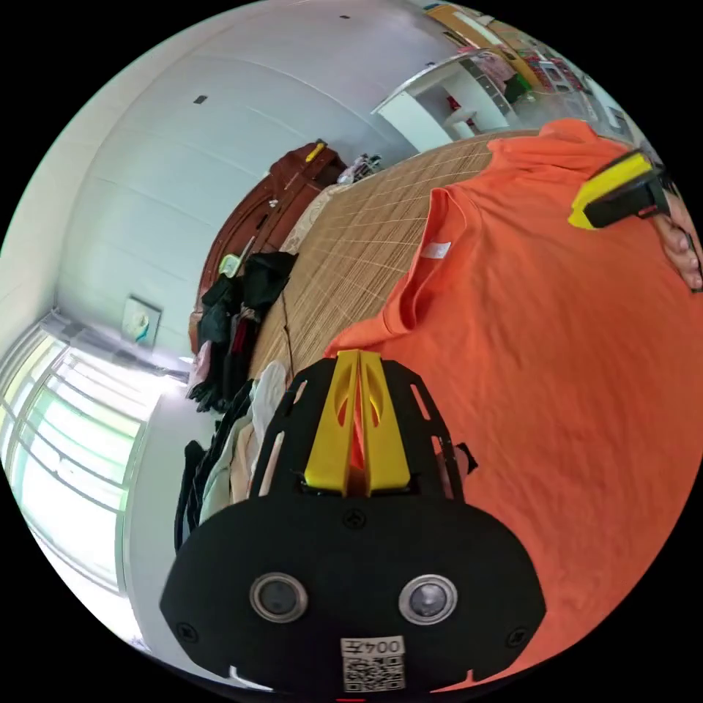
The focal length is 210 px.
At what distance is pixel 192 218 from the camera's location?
149.0 centimetres

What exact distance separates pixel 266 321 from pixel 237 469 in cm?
110.3

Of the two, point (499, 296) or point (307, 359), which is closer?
point (499, 296)

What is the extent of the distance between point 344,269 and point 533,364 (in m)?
0.56

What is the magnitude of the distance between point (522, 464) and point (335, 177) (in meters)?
2.33

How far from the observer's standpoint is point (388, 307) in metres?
0.29

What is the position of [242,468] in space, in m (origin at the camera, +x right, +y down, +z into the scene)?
(-0.281, 0.276, 0.428)

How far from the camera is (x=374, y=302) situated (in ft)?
1.32

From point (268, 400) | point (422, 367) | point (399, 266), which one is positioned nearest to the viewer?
point (422, 367)

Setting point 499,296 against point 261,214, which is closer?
point 499,296

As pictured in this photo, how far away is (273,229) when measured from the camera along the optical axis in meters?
1.68

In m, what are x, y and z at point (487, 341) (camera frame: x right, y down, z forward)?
(0.145, -0.018, 0.198)

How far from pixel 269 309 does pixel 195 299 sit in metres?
1.42

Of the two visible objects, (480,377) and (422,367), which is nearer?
(480,377)

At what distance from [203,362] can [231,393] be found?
0.29 m

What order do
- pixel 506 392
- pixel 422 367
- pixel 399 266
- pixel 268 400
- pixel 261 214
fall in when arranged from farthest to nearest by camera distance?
pixel 261 214 > pixel 268 400 > pixel 399 266 > pixel 422 367 > pixel 506 392

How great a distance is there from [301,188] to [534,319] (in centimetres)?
218.5

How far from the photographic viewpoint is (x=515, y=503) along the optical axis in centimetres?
11.9

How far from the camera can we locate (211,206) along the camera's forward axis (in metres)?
1.51

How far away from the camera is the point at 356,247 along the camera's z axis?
595 mm

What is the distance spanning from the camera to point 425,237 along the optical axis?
313 millimetres

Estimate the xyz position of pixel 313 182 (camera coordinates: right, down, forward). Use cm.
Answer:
(-38.9, -165.1, 151.1)

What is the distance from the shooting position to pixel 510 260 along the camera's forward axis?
0.649 ft
